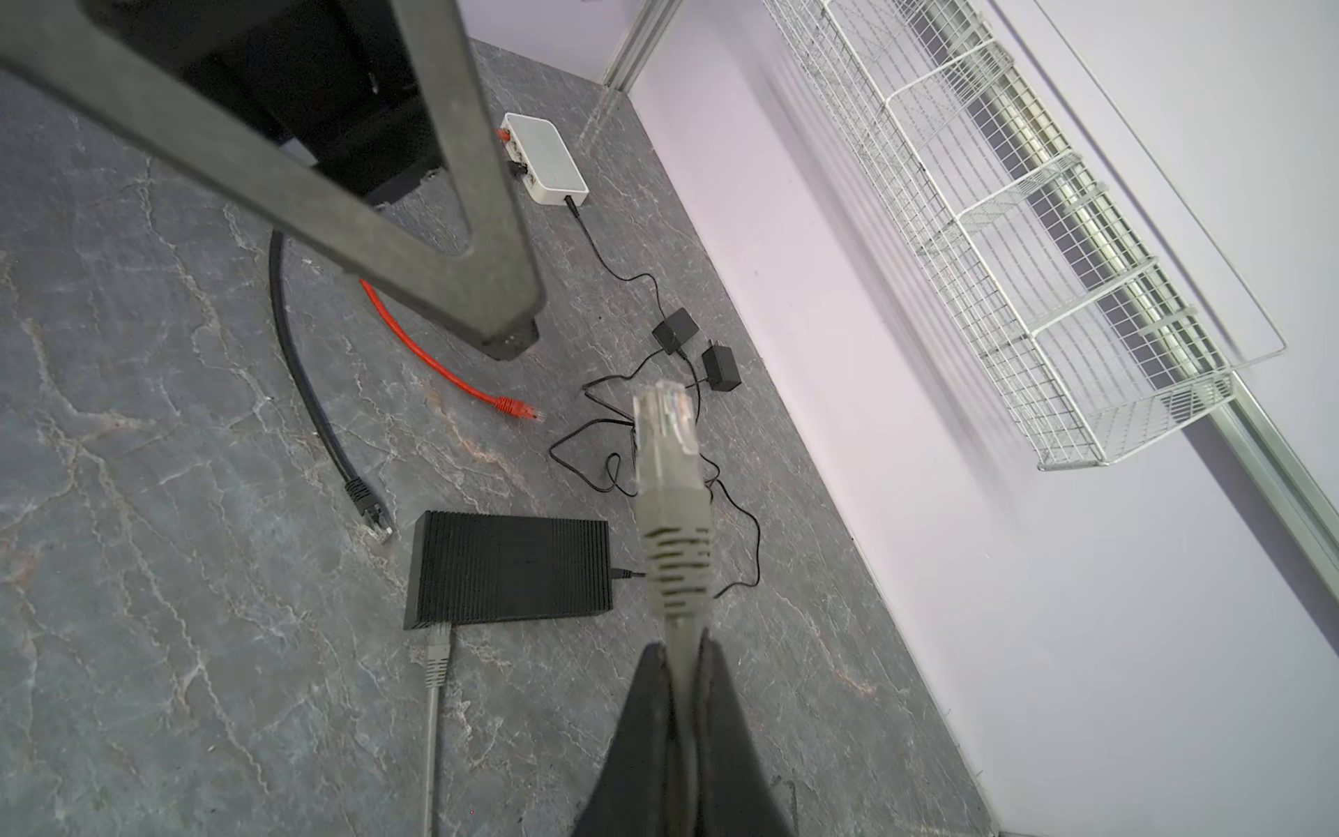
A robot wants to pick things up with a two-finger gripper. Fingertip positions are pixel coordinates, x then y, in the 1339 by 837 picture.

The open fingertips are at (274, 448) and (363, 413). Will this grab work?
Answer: Yes

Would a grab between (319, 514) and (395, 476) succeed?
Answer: Yes

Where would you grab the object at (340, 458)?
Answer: [[312, 498], [381, 463]]

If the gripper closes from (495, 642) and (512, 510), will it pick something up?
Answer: Yes

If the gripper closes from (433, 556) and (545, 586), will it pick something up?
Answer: No

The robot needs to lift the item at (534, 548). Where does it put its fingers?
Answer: [[516, 639], [518, 511]]

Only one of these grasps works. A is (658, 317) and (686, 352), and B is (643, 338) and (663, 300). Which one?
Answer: A

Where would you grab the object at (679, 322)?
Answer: [[656, 314], [688, 354]]

